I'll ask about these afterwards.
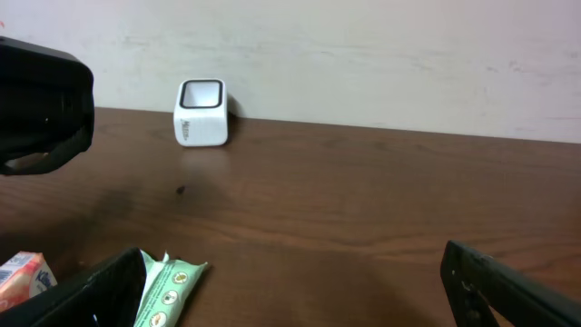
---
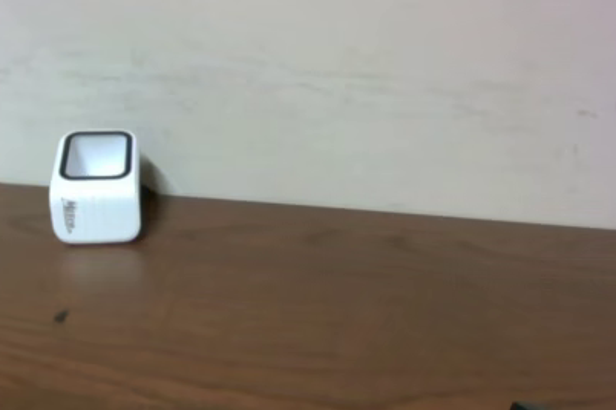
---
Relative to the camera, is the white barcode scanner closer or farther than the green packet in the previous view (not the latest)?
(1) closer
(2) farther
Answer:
2
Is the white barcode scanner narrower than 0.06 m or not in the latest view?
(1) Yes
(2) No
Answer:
2
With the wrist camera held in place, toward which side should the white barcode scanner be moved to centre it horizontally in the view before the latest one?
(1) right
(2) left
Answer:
1
